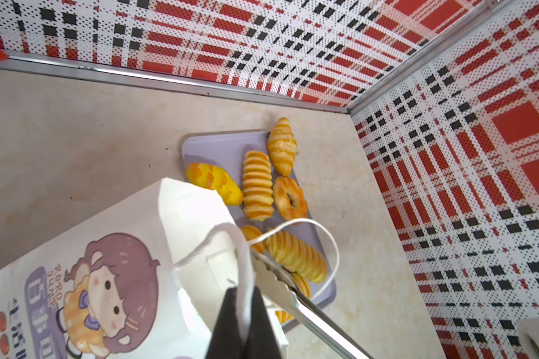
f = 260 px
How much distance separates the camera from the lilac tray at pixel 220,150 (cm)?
55.7 cm
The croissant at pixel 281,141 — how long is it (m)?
0.132 m
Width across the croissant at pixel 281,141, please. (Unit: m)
0.067 m
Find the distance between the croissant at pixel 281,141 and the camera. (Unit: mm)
591 mm
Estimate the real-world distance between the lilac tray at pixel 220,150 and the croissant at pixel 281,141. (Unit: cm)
14.3 cm
